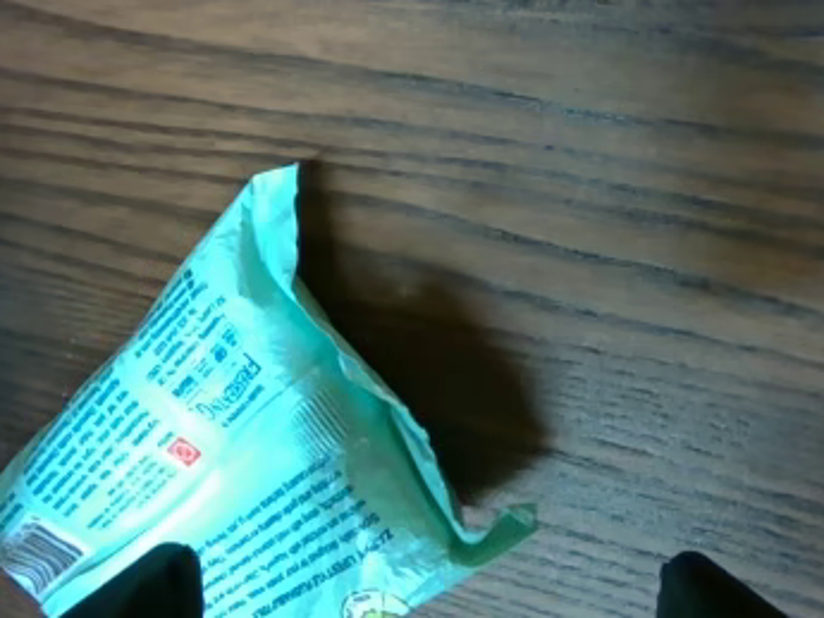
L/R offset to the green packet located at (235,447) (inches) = left 1.4
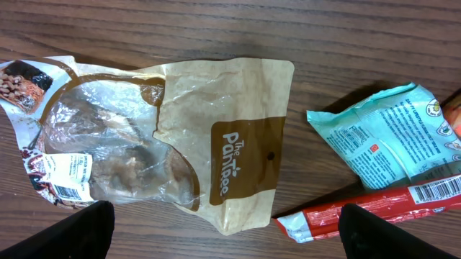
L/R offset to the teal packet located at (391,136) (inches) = right 4.5
